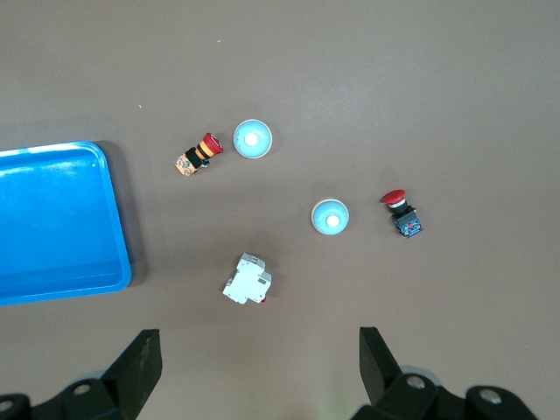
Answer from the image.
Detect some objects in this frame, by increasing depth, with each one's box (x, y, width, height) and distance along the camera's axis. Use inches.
blue round cap: [234, 119, 38, 39]; 21.0 in
red and yellow toy figure: [175, 133, 48, 44]; 21.6 in
red and blue toy figure: [383, 190, 40, 48]; 22.4 in
blue round cap: [312, 199, 37, 36]; 22.4 in
blue plastic tray: [0, 141, 131, 164]; 23.8 in

